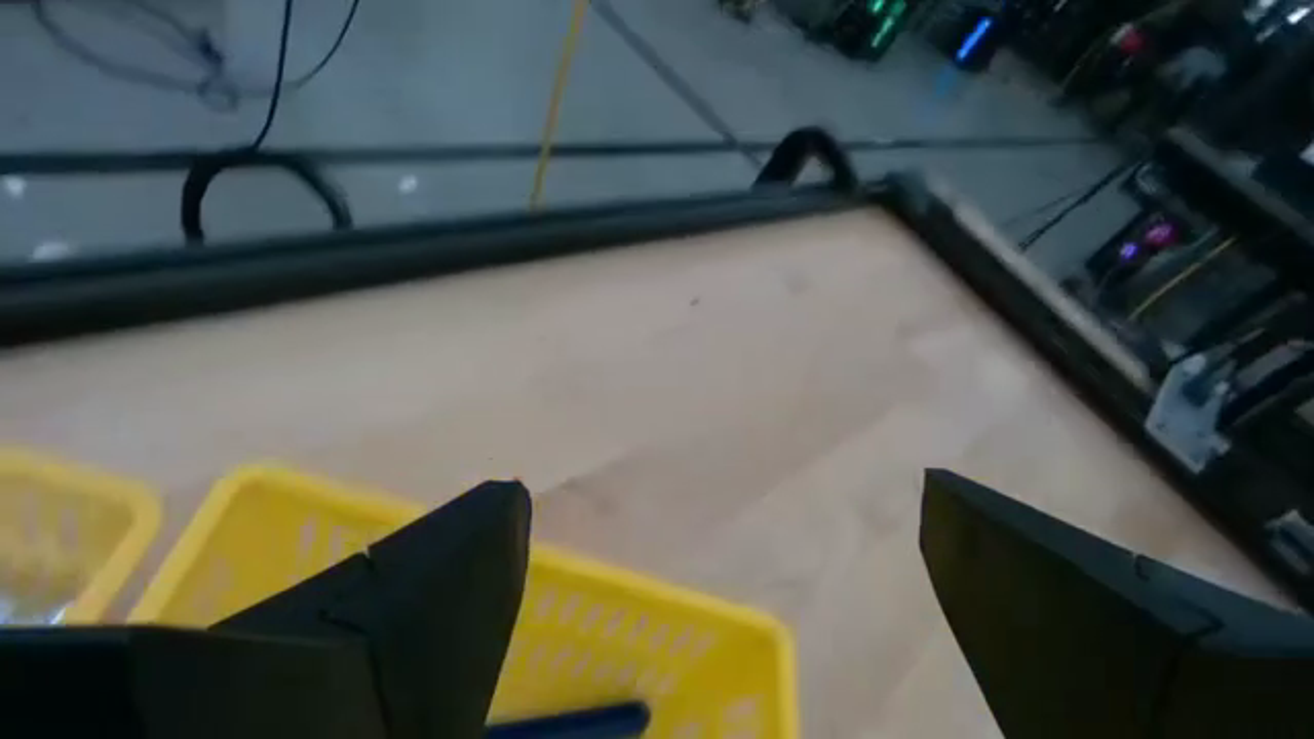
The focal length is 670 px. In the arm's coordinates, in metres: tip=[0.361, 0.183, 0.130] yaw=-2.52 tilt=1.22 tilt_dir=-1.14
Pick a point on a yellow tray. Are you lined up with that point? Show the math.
Yellow tray: pixel (623, 637)
Spot straight below the gripper: below the picture
Gap right in the picture: about 0.025 m
Gap up in the picture: about 0.021 m
Picture right, in the arm's axes = (cos(yaw), sin(yaw)) = (cos(-2.52), sin(-2.52)) = (-0.813, -0.582)
Picture up, in the arm's axes = (-sin(yaw), cos(yaw)) = (0.582, -0.813)
Move = gap right * picture right + gap up * picture up = 0.025 * (-0.813, -0.582) + 0.021 * (0.582, -0.813) = (-0.008, -0.032) m
New position = tip + move = (0.361, 0.183) + (-0.008, -0.032) = (0.353, 0.151) m
Distance to move = sqrt((-0.008)^2 + (-0.032)^2) = 0.033 m
Lined up (within 0.02 m)? 0.033 >= 0.02, so no
